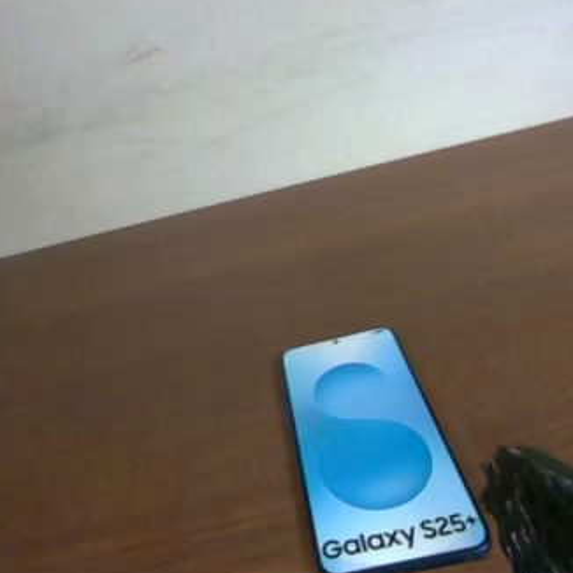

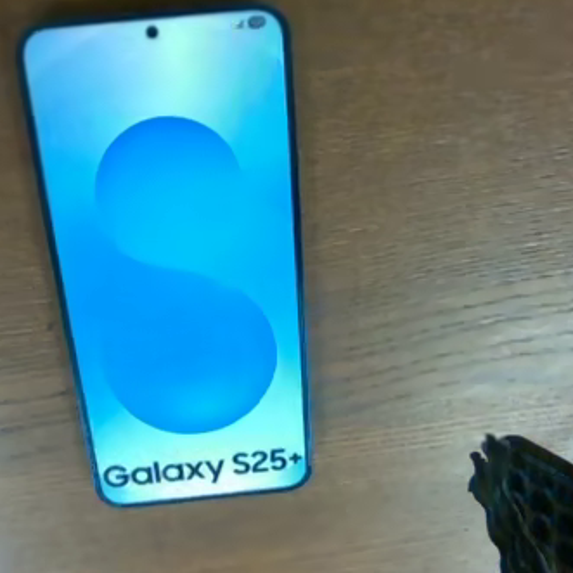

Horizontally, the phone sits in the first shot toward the right.
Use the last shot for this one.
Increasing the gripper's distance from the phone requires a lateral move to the right.
